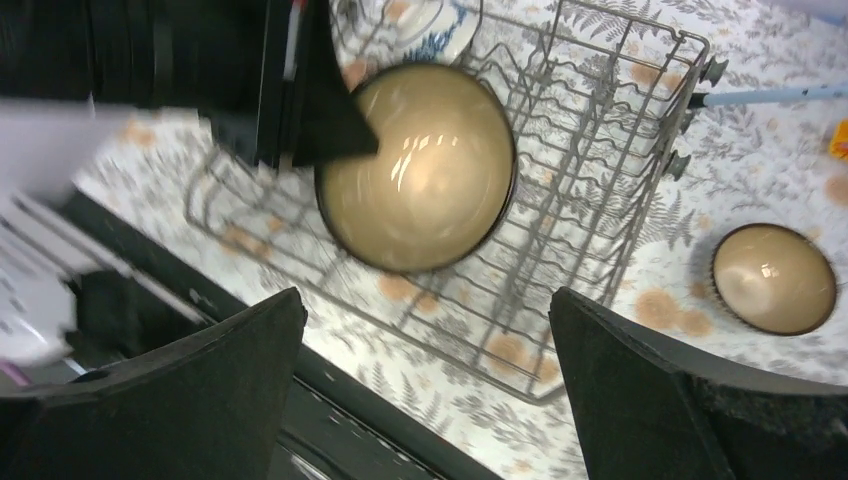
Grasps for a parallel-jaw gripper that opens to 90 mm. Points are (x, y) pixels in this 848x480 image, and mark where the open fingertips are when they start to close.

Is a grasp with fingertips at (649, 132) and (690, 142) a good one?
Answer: Yes

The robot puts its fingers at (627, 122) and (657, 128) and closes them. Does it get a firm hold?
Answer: No

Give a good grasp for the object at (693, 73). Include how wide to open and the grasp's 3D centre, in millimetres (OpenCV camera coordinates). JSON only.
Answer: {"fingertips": [[655, 134], [683, 140]], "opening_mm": 29, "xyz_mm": [262, -117, 466]}

